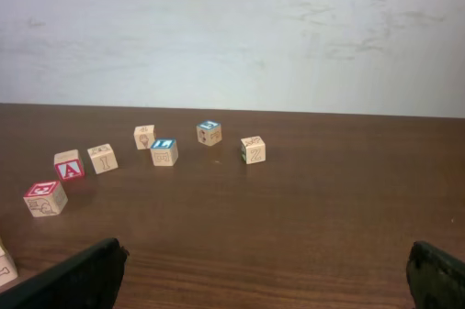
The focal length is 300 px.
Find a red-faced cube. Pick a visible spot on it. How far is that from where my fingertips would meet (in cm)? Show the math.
Where the fingertips would meet: pixel (263, 255), depth ≈ 9.5 cm
Red-faced cube: pixel (44, 197), depth ≈ 34.4 cm
Ahead = object depth - fingertip depth = 34.4 - 9.5 = 24.9 cm
Right of the fingertips ≈ -25.5 cm
Down from the fingertips ≈ 2.6 cm
Straight-line distance = √(ahead² + right² + down²) = √(24.9² + (-25.5)² + 2.6²) = 35.7 cm
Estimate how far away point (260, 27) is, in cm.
55.2
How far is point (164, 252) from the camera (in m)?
0.309
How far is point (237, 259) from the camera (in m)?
0.300
